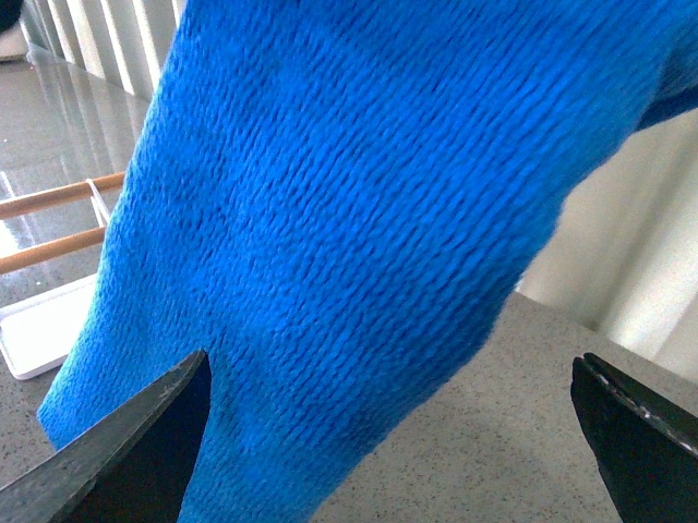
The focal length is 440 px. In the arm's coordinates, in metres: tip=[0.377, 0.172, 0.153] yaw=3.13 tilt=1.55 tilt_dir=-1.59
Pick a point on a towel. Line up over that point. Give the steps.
Towel: pixel (360, 218)
Spot straight below the gripper: (383, 364)
Error right in the picture: about -0.007 m
Error up in the picture: about 0.003 m
Picture right, in the arm's axes = (cos(yaw), sin(yaw)) = (cos(3.13), sin(3.13)) = (-1.000, 0.012)
Picture up, in the arm's axes = (-sin(yaw), cos(yaw)) = (-0.012, -1.000)
Move = error right * picture right + error up * picture up = -0.007 * (-1.000, 0.012) + 0.003 * (-0.012, -1.000) = (0.007, -0.003) m
Target = tip + move = (0.377, 0.172) + (0.007, -0.003) = (0.384, 0.169) m
Distance to move = sqrt(0.007^2 + (-0.003)^2) = 0.008 m
Lined up already (within 0.02 m)? 0.008 < 0.02, so yes
